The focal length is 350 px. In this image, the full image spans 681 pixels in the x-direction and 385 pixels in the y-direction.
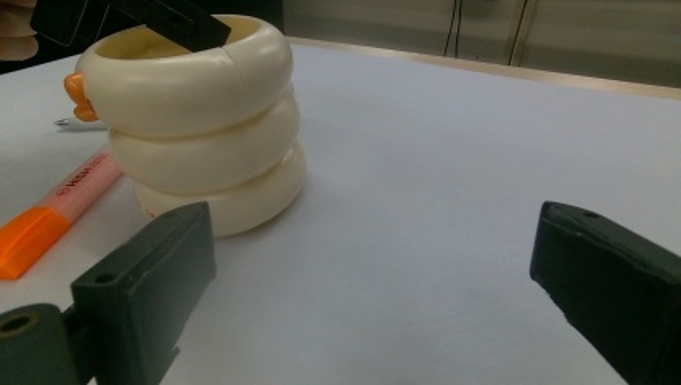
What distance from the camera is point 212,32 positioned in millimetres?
192

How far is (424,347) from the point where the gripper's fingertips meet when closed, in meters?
0.070

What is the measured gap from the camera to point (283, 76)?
16.8 centimetres

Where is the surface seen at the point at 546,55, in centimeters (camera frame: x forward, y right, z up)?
(128.8, 76.9, 50.9)

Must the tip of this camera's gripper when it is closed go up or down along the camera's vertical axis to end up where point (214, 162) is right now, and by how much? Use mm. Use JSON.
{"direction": "up", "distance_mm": 20}

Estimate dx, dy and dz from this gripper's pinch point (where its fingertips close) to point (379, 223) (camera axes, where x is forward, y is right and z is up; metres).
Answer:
(0.090, 0.014, -0.012)

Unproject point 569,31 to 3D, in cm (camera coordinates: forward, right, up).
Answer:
(122.1, 80.9, 56.8)

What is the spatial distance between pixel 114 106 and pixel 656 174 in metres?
0.315

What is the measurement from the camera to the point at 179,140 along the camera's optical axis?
0.511 feet

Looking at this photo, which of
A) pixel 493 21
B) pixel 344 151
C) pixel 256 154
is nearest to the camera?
pixel 256 154

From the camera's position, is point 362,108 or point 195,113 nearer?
point 195,113

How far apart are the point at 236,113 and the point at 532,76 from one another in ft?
1.344

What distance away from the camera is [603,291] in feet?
0.237

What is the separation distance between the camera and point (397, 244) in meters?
0.189

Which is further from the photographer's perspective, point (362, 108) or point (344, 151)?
point (362, 108)

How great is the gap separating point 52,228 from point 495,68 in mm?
490

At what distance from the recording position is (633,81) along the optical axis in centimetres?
121.6

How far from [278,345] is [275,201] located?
0.251 feet

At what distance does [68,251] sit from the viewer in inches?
7.59

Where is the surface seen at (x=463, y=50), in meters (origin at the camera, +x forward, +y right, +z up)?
(1.387, 0.492, 0.565)

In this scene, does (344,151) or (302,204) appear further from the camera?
(344,151)

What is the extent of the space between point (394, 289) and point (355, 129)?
0.161 meters

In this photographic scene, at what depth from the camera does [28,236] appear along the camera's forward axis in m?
0.185

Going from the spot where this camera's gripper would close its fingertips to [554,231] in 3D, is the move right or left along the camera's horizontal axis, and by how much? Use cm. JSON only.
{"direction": "right", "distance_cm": 4.3}

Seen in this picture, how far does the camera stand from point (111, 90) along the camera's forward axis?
5.50 inches

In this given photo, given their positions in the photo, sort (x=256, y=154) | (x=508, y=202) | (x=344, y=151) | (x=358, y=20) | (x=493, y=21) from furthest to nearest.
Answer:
(x=358, y=20), (x=493, y=21), (x=344, y=151), (x=508, y=202), (x=256, y=154)

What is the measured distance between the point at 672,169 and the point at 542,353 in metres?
0.187
